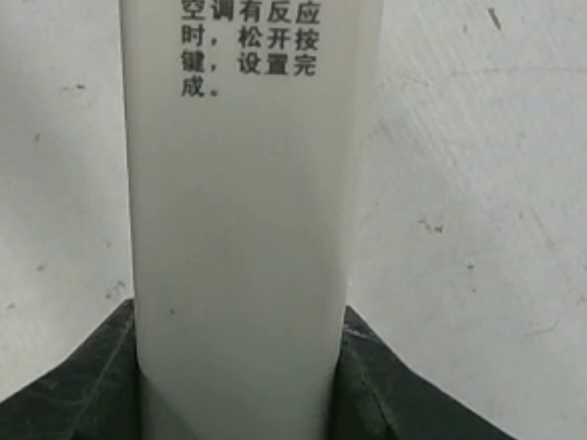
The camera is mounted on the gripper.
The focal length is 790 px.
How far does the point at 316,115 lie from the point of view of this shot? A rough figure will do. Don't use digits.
nine centimetres
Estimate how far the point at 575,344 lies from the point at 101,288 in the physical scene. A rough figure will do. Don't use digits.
twenty-two centimetres
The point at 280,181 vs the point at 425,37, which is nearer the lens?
the point at 280,181
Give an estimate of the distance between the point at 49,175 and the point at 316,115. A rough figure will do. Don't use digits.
twenty-nine centimetres
